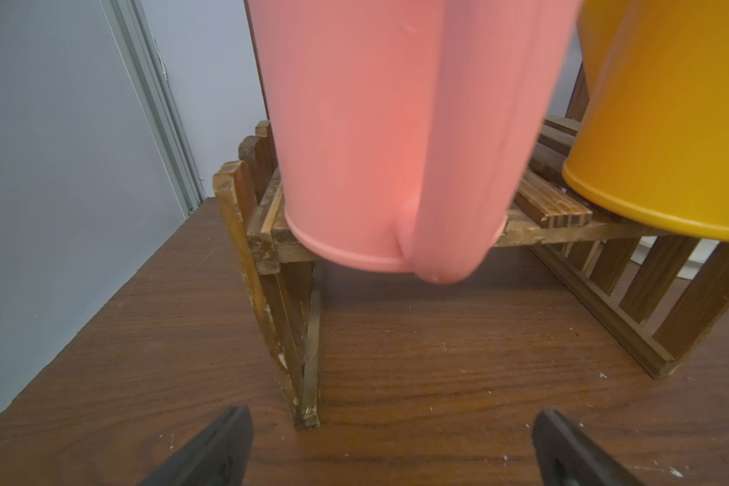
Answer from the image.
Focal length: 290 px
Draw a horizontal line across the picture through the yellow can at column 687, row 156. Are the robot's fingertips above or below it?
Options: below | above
below
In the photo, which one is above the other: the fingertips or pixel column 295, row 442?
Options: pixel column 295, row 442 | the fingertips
the fingertips
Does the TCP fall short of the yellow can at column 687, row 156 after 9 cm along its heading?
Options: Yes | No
No
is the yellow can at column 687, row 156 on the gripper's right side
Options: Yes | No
Yes
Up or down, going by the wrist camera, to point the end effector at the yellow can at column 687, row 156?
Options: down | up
up
